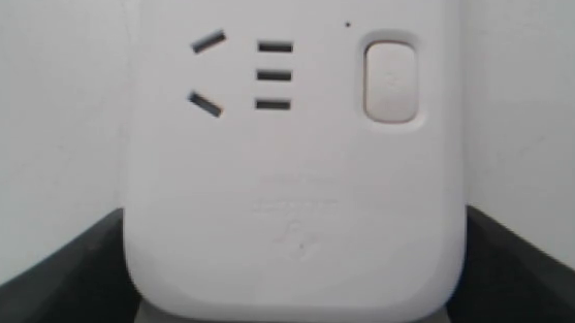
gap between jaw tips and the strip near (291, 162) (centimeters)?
3.1
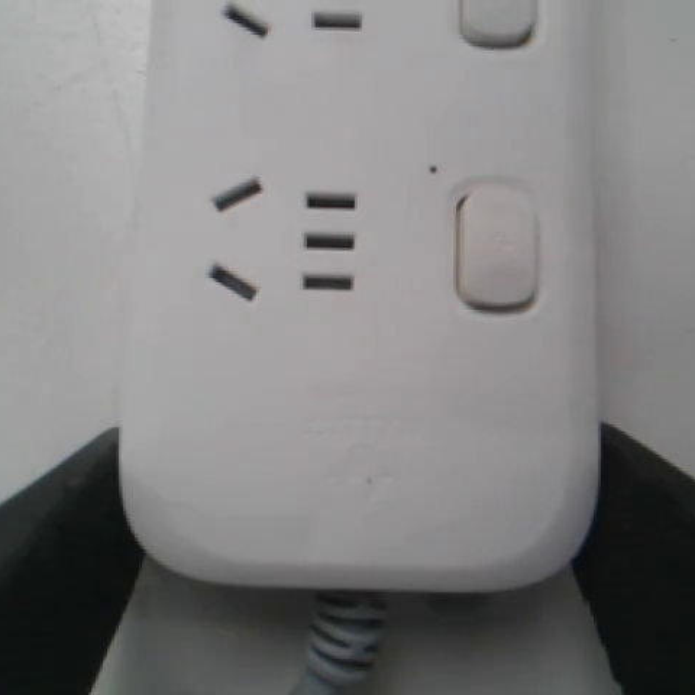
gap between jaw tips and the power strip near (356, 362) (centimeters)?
3.1
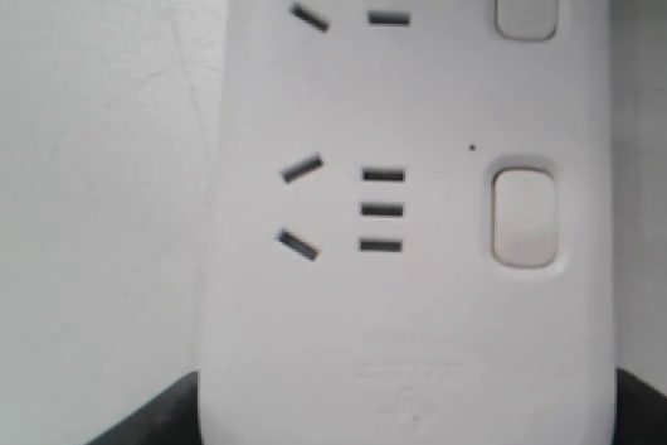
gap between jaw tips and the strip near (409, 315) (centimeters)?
3.1
